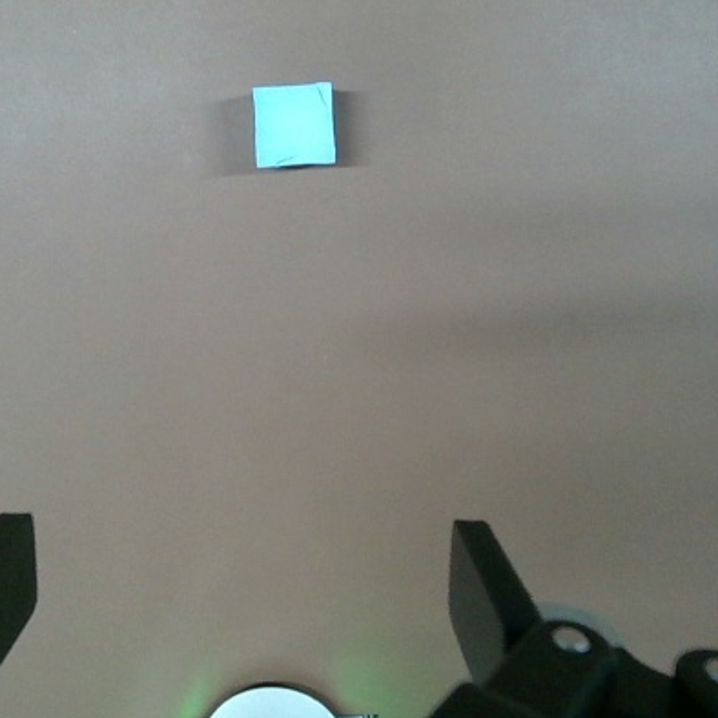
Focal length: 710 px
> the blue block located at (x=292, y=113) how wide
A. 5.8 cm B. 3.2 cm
A.
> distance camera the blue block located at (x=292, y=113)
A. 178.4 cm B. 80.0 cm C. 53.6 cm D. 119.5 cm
C.
